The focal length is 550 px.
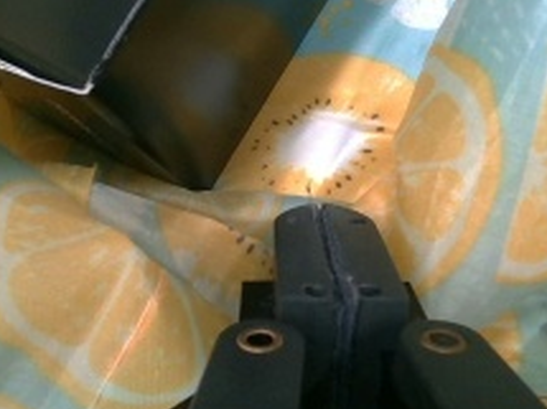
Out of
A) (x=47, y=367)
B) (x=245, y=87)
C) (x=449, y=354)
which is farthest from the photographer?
(x=245, y=87)

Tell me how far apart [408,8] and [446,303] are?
0.071 metres

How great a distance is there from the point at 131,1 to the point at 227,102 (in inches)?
1.36

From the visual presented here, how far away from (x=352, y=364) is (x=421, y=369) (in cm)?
1.5

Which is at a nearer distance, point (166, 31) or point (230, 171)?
point (166, 31)

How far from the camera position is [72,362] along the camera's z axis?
3.52 inches

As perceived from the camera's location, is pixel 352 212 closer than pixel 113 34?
No

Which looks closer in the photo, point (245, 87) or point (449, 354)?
point (449, 354)

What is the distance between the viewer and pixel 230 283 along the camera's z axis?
9.6 cm

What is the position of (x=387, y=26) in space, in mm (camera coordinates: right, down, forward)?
(25, -39, 124)

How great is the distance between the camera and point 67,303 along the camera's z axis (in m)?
0.092

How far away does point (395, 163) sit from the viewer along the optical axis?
94mm

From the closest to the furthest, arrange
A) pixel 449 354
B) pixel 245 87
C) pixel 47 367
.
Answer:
pixel 449 354, pixel 47 367, pixel 245 87

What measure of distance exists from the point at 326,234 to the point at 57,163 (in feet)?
0.216

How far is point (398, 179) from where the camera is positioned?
0.093 metres

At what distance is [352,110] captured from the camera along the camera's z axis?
12.0cm

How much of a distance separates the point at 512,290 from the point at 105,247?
0.066 metres

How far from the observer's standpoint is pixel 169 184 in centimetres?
11.7

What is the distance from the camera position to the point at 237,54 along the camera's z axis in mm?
101

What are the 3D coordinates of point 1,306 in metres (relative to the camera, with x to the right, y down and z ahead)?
(-0.046, 0.017, 0.091)

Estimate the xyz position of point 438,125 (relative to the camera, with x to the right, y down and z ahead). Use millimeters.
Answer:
(26, -12, 89)

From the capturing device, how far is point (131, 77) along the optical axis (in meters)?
0.077

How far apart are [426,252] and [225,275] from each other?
1.33 inches
